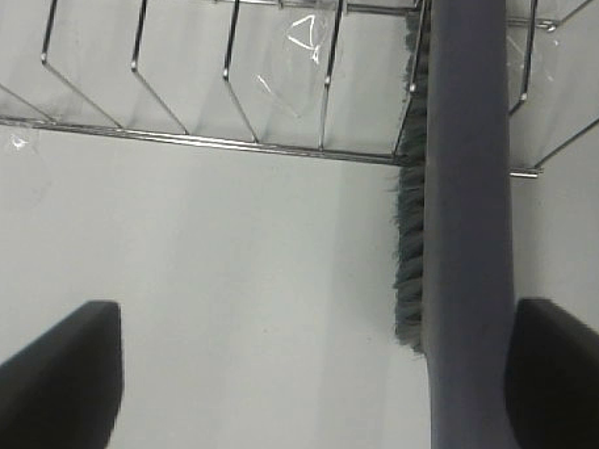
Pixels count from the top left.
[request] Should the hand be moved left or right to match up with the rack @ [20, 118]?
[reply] Left.
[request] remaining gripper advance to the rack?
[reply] 268 mm.
